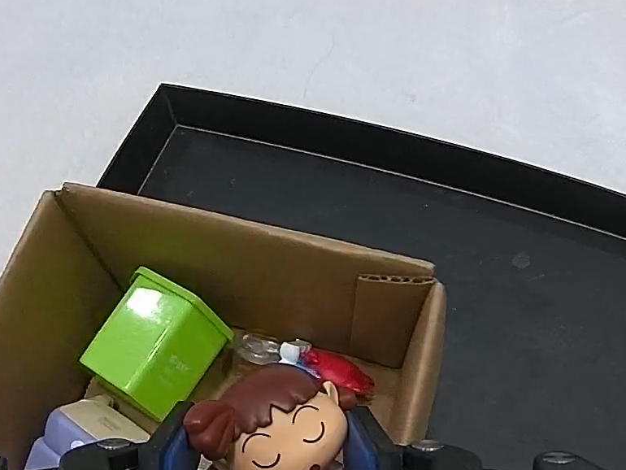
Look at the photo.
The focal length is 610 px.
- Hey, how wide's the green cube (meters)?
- 0.047 meters.
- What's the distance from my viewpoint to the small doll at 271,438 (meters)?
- 0.122 meters.
